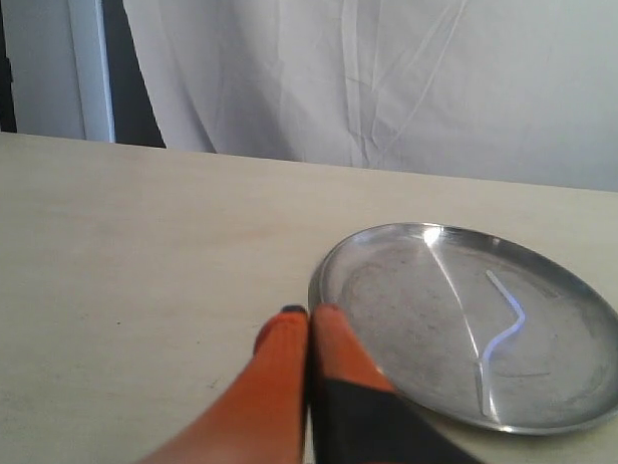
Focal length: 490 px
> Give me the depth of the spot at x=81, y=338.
36.3 centimetres
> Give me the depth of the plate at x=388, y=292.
45.0 centimetres
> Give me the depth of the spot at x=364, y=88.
77.5 centimetres
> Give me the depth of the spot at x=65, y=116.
100.1 centimetres
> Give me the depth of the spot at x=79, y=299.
39.9 centimetres
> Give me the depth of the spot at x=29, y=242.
45.8 centimetres
